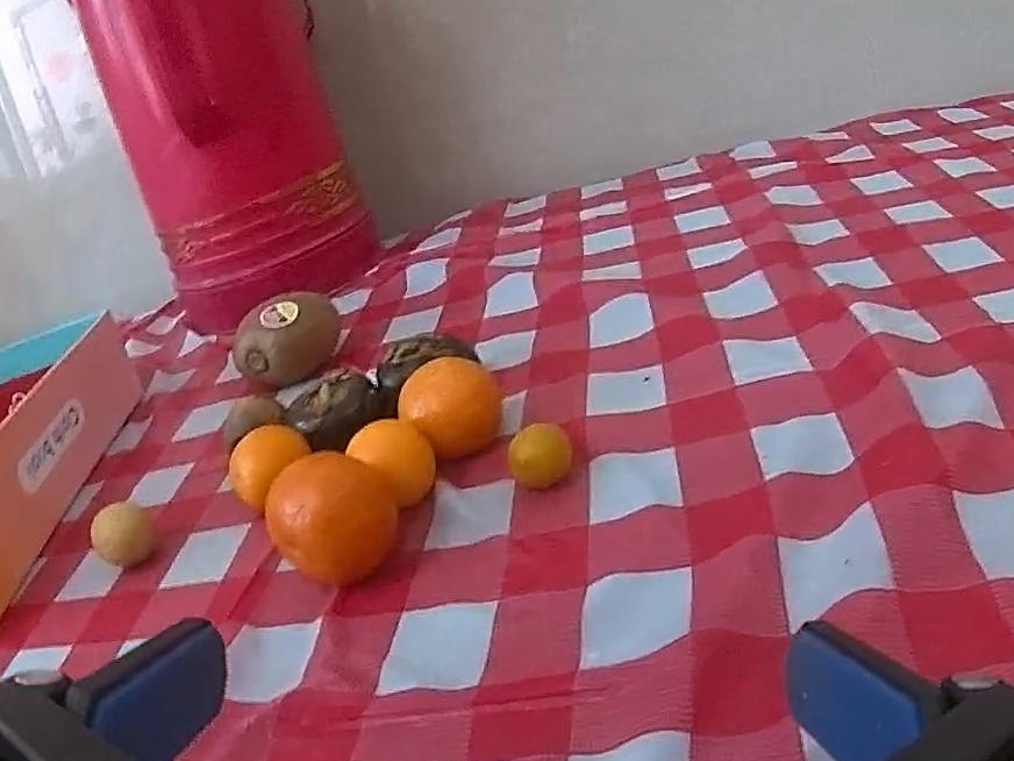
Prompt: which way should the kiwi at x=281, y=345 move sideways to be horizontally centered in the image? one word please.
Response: right

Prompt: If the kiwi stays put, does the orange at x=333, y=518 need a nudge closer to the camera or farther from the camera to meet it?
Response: farther

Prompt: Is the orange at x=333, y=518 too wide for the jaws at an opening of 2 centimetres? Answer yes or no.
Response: yes

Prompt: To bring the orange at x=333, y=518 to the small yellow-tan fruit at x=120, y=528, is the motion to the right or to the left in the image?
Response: left

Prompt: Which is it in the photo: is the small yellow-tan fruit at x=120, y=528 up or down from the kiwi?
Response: down

